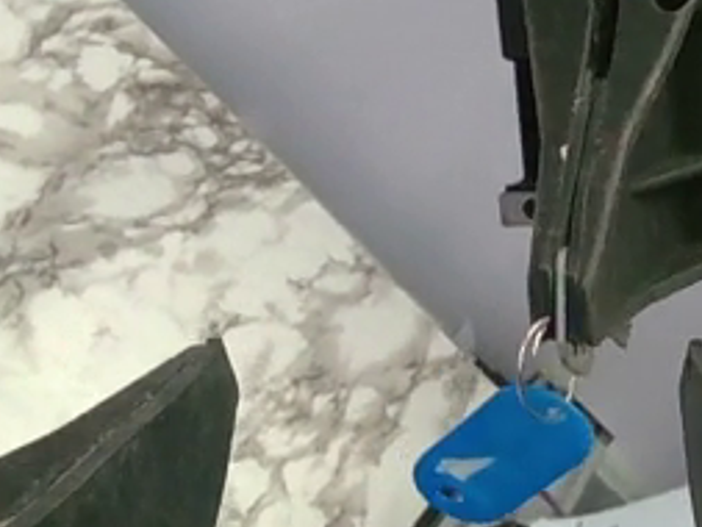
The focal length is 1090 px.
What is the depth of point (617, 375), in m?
0.985
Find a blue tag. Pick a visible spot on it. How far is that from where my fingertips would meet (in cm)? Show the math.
Where the fingertips would meet: pixel (454, 375), depth ≈ 14.9 cm
Blue tag: pixel (523, 445), depth ≈ 20.9 cm
Forward = object depth - fingertip depth = 20.9 - 14.9 = 6.0 cm
Right of the fingertips ≈ 1.1 cm
Down from the fingertips ≈ 2.1 cm
Straight-line distance = sqrt(forward^2 + right^2 + down^2) = sqrt(6.0^2 + 1.1^2 + 2.1^2) = 6.5 cm
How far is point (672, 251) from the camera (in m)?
0.249
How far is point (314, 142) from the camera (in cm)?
97.4
